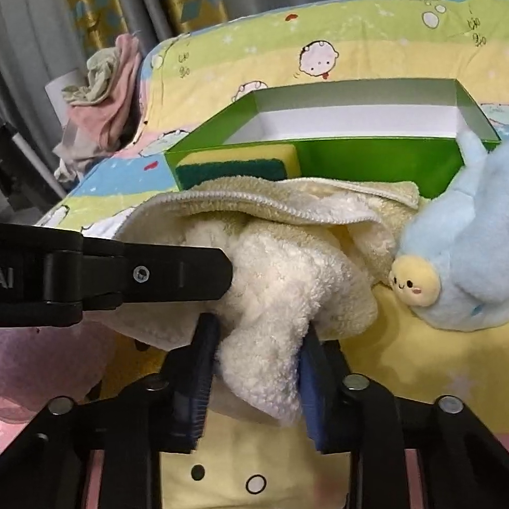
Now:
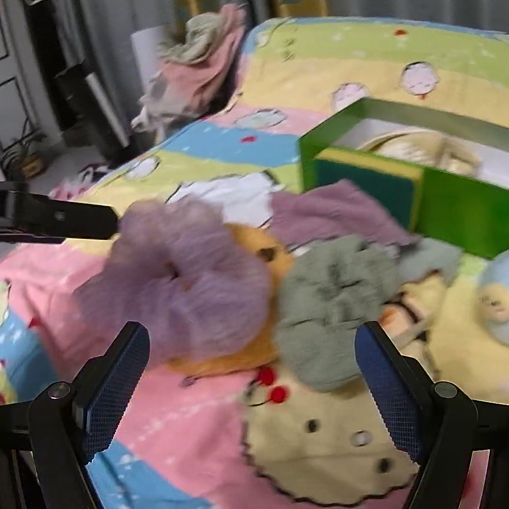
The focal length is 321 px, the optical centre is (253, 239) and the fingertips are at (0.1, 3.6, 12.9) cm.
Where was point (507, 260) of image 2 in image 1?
[418, 222]
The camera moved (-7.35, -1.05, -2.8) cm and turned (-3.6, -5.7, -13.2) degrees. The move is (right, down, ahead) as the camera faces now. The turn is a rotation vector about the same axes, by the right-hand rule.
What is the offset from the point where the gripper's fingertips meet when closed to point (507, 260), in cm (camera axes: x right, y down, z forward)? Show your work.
Same point in image 1: (418, 222)
Lens distortion: too large to triangulate
Estimated depth ≈ 16.6 cm
Right of the camera ≈ 17.2 cm
Down from the camera ≈ 1.4 cm
Offset = (right, down, depth) - fingertips = (17.2, 1.4, 16.6) - (0.1, 3.6, 12.9) = (17.1, -2.2, 3.7) cm
Is that point where the fingertips would close? no
